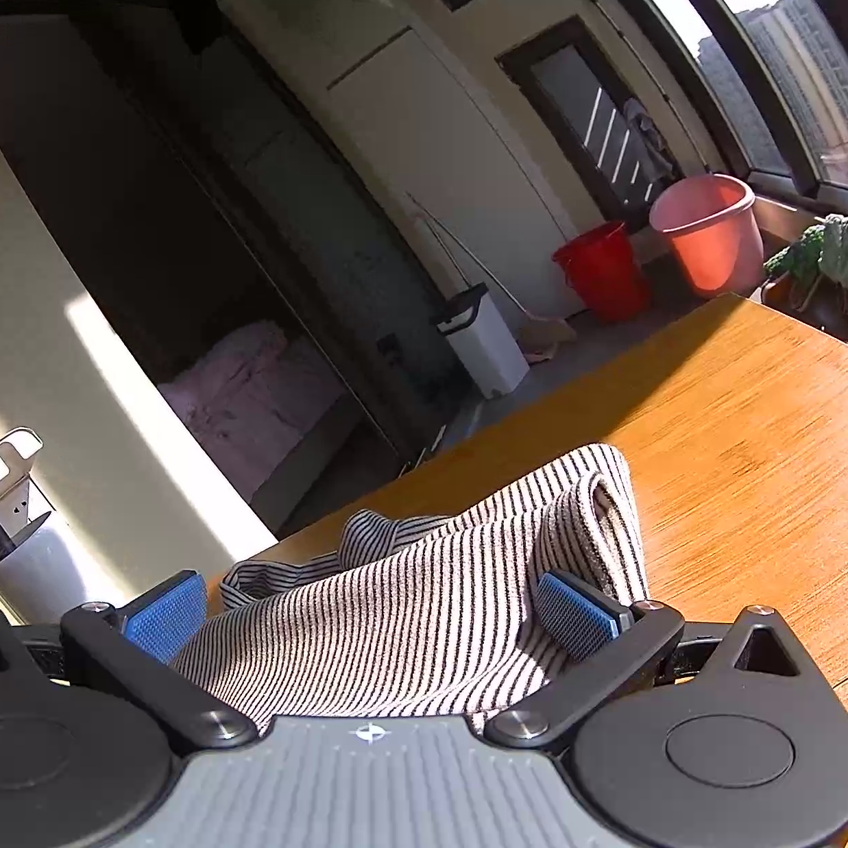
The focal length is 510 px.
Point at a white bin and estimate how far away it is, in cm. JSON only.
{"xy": [469, 323], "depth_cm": 170.8}
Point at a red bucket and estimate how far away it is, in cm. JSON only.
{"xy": [599, 262], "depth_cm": 162.2}
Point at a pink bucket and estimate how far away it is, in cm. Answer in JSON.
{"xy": [702, 246], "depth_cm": 123.7}
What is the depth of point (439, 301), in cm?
215.4
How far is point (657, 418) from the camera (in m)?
0.225
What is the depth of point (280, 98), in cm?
187.5
